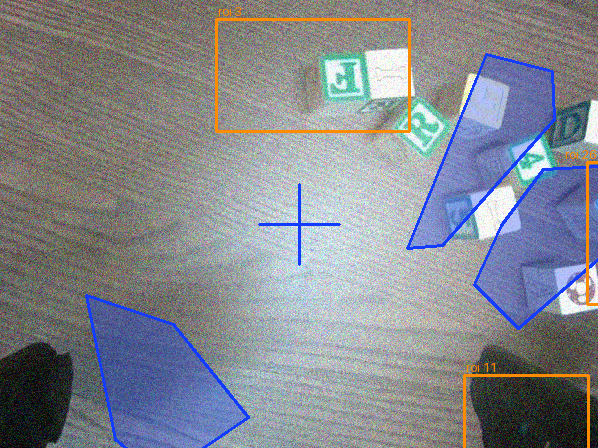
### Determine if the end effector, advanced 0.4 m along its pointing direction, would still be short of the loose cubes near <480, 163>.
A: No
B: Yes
A

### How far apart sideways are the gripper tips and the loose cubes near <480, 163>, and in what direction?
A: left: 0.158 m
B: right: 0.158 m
B

